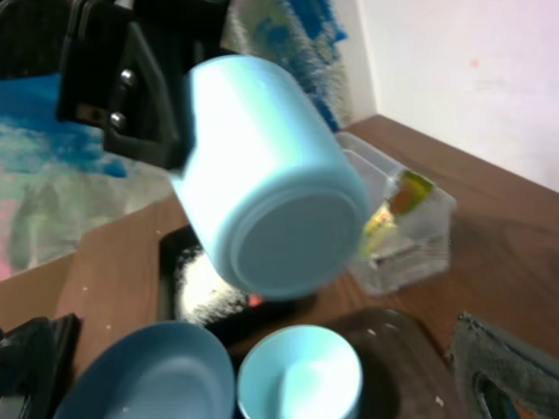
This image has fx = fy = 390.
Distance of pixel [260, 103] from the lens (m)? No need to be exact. 0.14 meters or so.
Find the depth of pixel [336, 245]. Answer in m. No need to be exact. Somewhere near 0.15 meters.
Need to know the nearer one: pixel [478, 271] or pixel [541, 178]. Pixel [478, 271], it seems.
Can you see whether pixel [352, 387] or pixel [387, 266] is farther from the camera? Pixel [387, 266].
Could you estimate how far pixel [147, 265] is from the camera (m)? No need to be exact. 0.71 meters, roughly.
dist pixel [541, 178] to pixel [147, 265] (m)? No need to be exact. About 0.65 meters apart.
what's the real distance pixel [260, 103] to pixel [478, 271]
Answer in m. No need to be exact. ~0.44 meters
